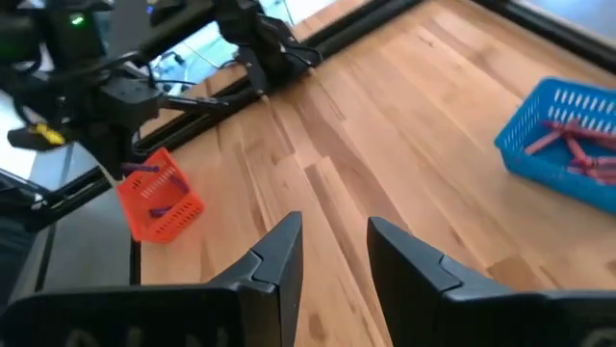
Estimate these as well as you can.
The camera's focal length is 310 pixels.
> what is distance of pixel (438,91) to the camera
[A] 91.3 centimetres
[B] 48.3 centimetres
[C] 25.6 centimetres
[B] 48.3 centimetres
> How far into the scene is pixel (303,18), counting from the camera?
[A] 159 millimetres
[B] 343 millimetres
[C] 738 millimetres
[C] 738 millimetres
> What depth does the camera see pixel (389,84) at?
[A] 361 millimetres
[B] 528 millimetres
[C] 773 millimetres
[B] 528 millimetres
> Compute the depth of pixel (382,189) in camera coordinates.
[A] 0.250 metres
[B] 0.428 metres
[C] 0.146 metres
[B] 0.428 metres
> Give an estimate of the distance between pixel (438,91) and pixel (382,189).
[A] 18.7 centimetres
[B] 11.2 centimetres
[A] 18.7 centimetres
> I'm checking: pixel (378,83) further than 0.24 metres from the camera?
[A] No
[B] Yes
[B] Yes
